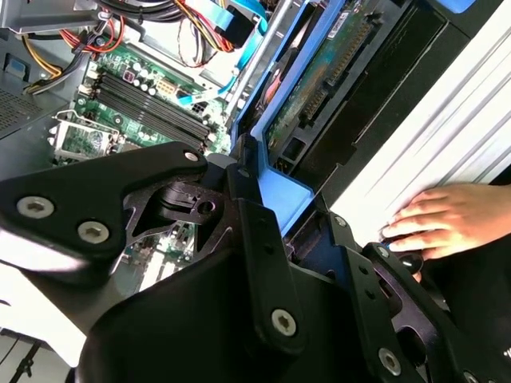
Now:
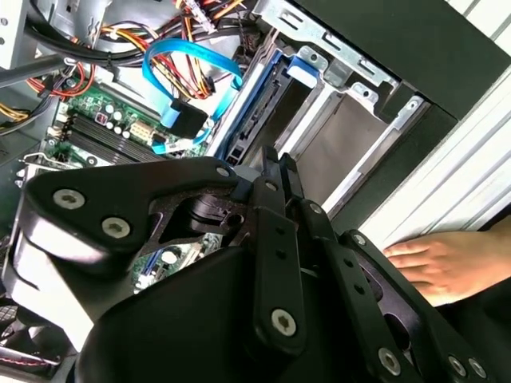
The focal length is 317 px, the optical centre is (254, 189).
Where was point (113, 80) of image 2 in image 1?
[140, 40]
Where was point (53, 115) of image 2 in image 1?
[82, 76]
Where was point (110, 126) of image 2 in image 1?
[137, 83]
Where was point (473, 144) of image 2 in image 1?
[479, 99]
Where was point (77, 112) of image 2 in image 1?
[106, 71]
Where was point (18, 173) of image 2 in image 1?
[51, 130]
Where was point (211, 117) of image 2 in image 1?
[236, 66]
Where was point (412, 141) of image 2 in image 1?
[427, 60]
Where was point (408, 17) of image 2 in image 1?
out of view
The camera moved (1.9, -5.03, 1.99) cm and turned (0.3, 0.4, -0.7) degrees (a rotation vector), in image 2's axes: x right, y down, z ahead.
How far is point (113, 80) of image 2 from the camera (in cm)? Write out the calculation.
Same point in image 1: (140, 40)
Lens distortion: small
Without the rotation = (140, 40) rotated by (-0.3, -0.4, 0.7) degrees = (140, 40)
Shift in y = 40 - 80 = -40 px
Pixels from centre = 40 - 189 = -149 px
Depth = (focal length * move down - pixels from centre * move ahead) / shift = (317 * (-5.03) - (-149) * 1.99) / (-40) = (-1594.51 - (-296.51)) / (-40) = -1298 / (-40) = 32.5 cm
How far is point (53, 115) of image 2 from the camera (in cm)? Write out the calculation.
Same point in image 1: (82, 76)
Lens distortion: small
Without the rotation = (82, 76) rotated by (-0.3, -0.4, 0.7) degrees = (81, 75)
Shift in y = 75 - 115 = -40 px
Pixels from centre = 75 - 189 = -114 px
Depth = (focal length * move down - pixels from centre * move ahead) / shift = (317 * (-5.03) - (-114) * 1.99) / (-40) = (-1594.51 - (-226.86)) / (-40) = -1367.65 / (-40) = 34.2 cm
